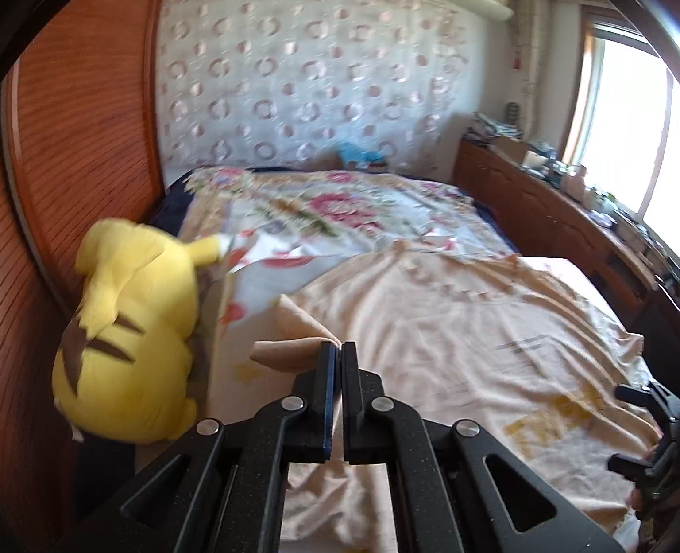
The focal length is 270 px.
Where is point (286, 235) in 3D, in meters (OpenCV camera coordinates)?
(-0.168, -0.127, 0.839)

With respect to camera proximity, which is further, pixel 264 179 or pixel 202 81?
pixel 202 81

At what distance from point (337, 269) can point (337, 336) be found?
0.101 meters

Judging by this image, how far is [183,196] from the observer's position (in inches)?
35.29

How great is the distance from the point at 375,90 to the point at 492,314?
190.6 centimetres

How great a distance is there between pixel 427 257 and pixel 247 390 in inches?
11.62

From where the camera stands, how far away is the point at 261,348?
0.138 meters

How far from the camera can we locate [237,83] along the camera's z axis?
140.2cm

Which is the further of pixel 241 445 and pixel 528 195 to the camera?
pixel 528 195

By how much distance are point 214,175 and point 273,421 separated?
4.105 ft

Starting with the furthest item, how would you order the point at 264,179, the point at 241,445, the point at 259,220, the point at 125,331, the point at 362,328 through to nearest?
the point at 264,179, the point at 259,220, the point at 125,331, the point at 362,328, the point at 241,445

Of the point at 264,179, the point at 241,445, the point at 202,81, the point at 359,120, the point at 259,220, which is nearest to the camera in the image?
the point at 241,445

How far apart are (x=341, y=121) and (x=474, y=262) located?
1.754 metres

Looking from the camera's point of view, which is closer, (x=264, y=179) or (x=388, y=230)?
(x=388, y=230)

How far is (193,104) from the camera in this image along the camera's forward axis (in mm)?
1410

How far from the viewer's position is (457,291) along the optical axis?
1.087 ft

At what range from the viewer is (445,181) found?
218.9 cm

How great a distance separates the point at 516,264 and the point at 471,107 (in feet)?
6.930

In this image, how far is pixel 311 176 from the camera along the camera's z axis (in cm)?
126.0

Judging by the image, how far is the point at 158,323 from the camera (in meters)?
0.365

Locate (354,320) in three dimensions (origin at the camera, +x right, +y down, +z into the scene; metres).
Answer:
(0.014, 0.044, 0.272)

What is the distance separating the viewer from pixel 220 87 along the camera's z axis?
4.543ft

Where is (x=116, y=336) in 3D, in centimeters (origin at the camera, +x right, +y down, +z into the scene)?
(-31.6, 8.2, 28.4)
